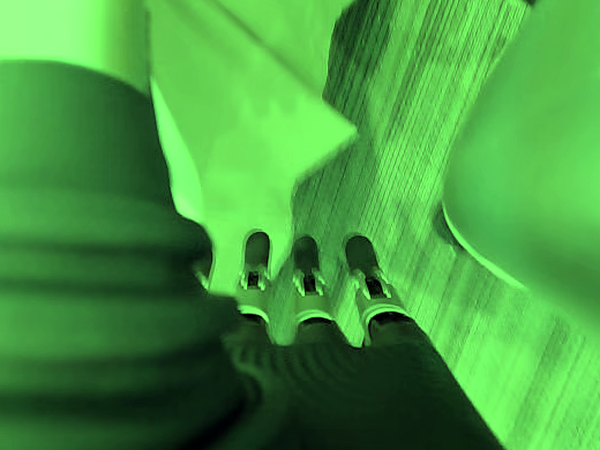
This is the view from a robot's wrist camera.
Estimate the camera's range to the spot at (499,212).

approx. 0.157 meters

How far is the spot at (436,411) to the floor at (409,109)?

approx. 0.514 meters

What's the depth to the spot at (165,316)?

approx. 0.047 meters

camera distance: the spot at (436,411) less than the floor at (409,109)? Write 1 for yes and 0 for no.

1

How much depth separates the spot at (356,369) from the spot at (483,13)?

approx. 0.408 meters

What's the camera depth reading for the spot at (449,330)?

approx. 0.510 meters

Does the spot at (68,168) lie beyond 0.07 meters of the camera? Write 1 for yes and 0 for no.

0

